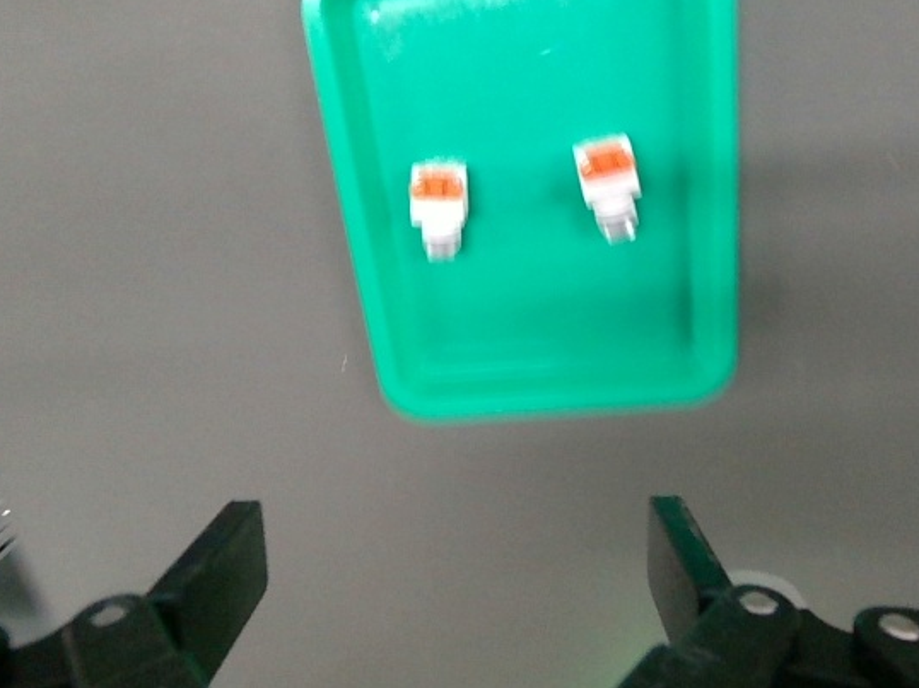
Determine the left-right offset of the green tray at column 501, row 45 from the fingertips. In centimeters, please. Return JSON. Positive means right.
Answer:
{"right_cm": 1.0}
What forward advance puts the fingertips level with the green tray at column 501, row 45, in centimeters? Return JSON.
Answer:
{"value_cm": 29.1}
